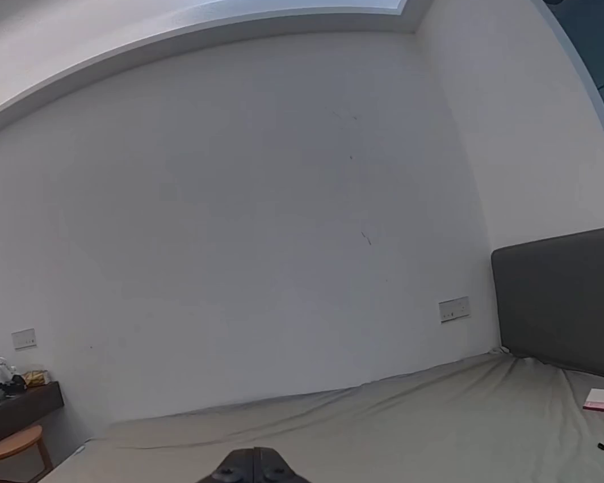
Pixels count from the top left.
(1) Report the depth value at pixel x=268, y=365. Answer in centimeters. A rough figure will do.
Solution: about 132 cm
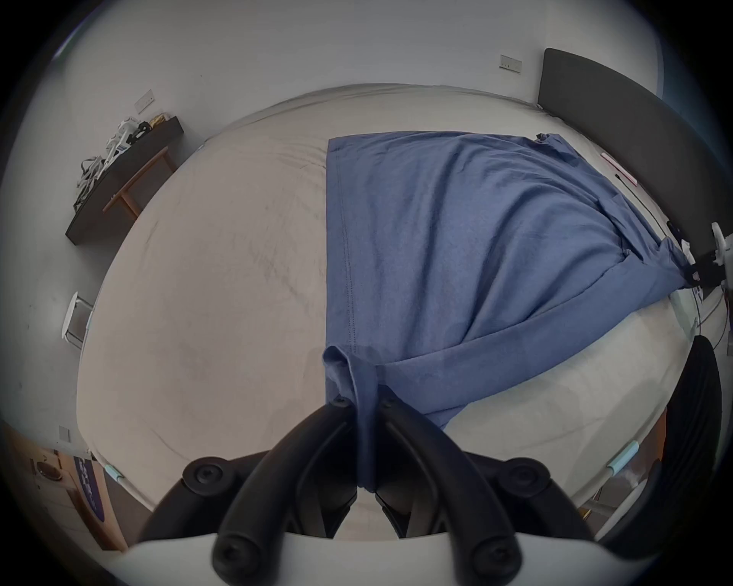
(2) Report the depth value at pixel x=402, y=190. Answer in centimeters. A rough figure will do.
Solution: about 24 cm
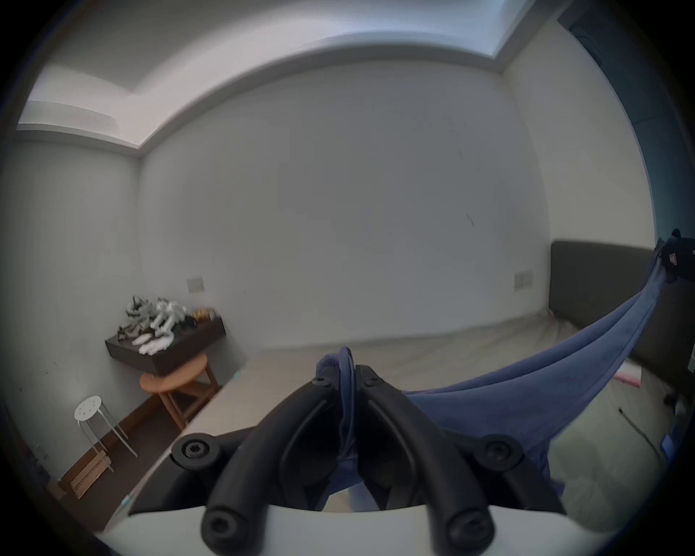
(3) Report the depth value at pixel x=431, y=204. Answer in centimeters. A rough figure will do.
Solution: about 98 cm
